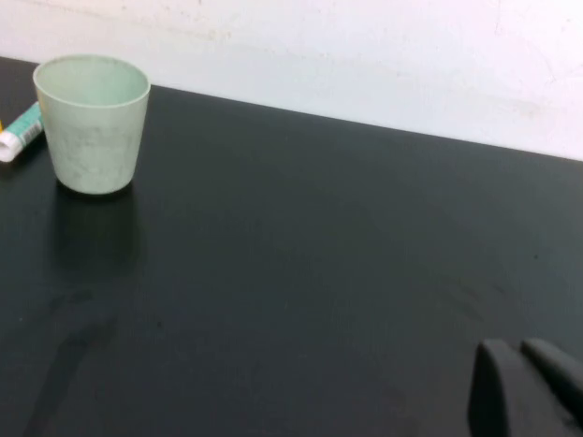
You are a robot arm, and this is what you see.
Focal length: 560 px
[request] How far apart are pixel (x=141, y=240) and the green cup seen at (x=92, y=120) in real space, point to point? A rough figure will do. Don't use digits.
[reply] Ninety-four millimetres.
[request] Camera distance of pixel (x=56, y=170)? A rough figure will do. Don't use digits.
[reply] Four hundred forty-nine millimetres.
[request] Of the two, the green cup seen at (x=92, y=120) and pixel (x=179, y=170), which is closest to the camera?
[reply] The green cup seen at (x=92, y=120).
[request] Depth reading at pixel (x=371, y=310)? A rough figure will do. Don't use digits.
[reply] Four hundred twenty-two millimetres.
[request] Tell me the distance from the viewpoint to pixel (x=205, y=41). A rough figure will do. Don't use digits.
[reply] Five hundred ninety-nine millimetres.
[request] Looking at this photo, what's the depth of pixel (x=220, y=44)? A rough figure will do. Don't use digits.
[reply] Six hundred millimetres.
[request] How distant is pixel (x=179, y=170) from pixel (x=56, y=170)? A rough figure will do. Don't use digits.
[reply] One hundred three millimetres.
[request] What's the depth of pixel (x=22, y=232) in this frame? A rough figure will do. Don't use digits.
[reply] Four hundred six millimetres.
